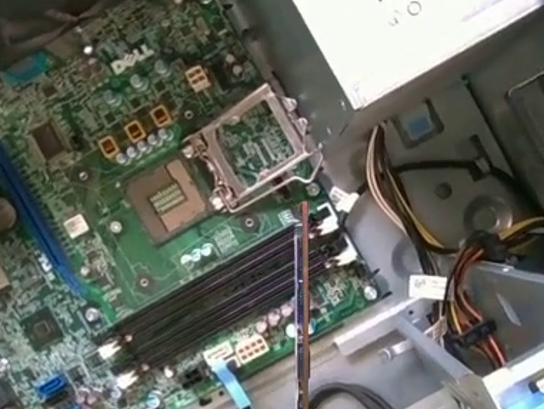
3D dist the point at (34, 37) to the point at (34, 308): 6.3 inches
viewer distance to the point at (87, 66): 13.6 inches
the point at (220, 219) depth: 13.6 inches
